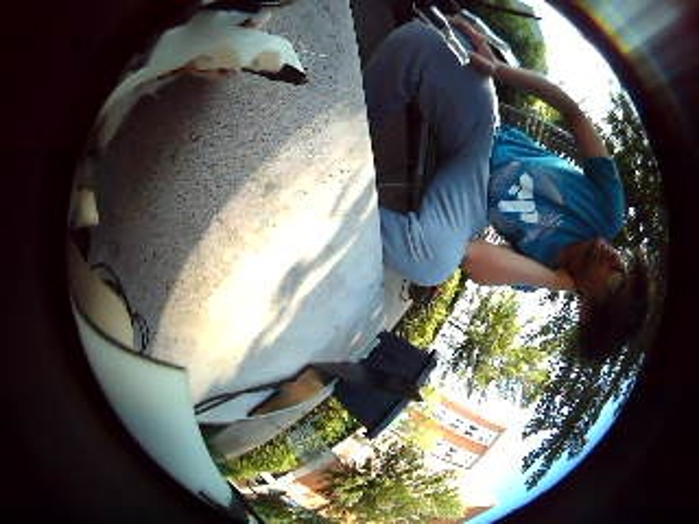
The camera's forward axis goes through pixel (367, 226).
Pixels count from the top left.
How far apart, point to point, are the surface at <505, 204> and the surface at <514, 271> in cm? Roughly is fine. Leave out the unit.

18

The surface at <514, 271> is how far from the camera in cm? Roughly is fine. Leave out the unit.

31

If I'm looking through this camera, how far away is the surface at <490, 313> in cm? Roughly is fine. Leave out the unit.

367

Guess how far the surface at <422, 217> is from the lens. Give it in cm. Roughly is fine. Leave out the unit.

40

Estimate the camera's range to the surface at <453, 335>. Give it in cm. Roughly is fine. Leave out the unit.

418

How far back from the lens is the surface at <413, 132> in cm? Roughly is fine. Leave out the unit.

40

How much distance separates the camera from the surface at <505, 204> in cm? Roughly is fine. Leave out the unit.

35

What's the distance to the surface at <496, 208> from the camera position in cm? Roughly is fine. Leave out the unit.

38

